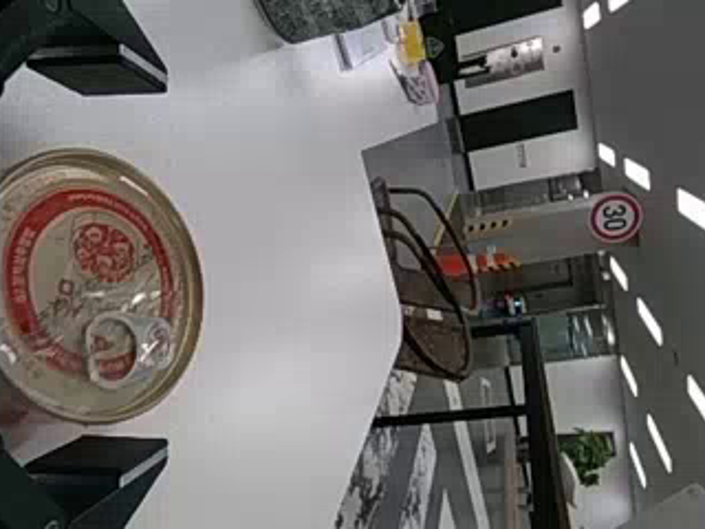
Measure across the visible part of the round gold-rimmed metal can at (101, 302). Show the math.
Actual span ≈ 7.4 cm
Endpoints: (101, 153), (101, 422)
Span in pixels = 422 - 153 = 269 px
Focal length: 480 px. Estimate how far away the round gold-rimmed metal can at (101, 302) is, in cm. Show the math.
Depth = focal length · actual span / span in pixels = 480 · 7.4 / 269 = 13.2 cm
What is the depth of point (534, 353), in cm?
134.9
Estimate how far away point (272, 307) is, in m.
0.269
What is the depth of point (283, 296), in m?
0.285
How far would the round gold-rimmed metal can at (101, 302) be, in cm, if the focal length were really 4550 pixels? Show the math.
Depth = focal length · actual span / span in pixels = 4550 · 7.4 / 269 = 125.2 cm
